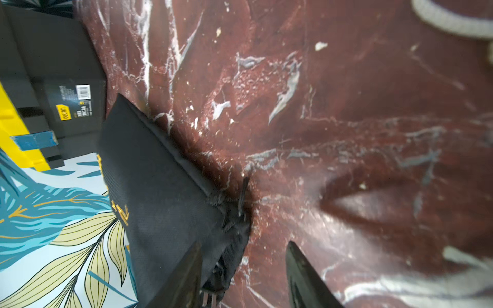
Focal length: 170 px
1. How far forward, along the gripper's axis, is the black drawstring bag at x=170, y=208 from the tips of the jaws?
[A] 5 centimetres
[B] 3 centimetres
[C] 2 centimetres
A
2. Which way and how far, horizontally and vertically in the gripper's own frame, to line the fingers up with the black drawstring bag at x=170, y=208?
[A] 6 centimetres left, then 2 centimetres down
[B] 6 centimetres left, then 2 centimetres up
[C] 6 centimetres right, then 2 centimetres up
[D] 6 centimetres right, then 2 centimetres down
A
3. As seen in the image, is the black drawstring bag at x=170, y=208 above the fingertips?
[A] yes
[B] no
A
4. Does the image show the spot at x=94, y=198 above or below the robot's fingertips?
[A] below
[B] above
B
